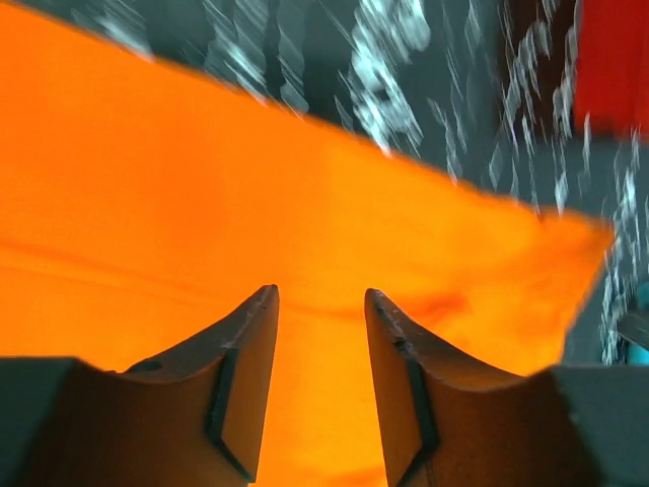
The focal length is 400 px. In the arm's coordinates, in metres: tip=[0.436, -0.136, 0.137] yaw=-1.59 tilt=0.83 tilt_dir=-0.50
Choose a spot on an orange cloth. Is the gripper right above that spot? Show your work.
Orange cloth: pixel (163, 195)
Spot straight below the gripper: (238, 250)
Error right in the picture ≈ -0.044 m
Error up in the picture ≈ 0.035 m
Picture right, in the arm's axes = (cos(yaw), sin(yaw)) = (cos(-1.59), sin(-1.59)) = (-0.019, -1.000)
Picture up, in the arm's axes = (-sin(yaw), cos(yaw)) = (1.000, -0.019)
Move = error right * picture right + error up * picture up = -0.044 * (-0.019, -1.000) + 0.035 * (1.000, -0.019) = (0.036, 0.043) m
Goal = tip + move = (0.436, -0.136) + (0.036, 0.043) = (0.472, -0.093) m
Length of the move = sqrt(0.036^2 + 0.043^2) = 0.056 m
Lined up (within 0.02 m)? 0.056 >= 0.02, so no
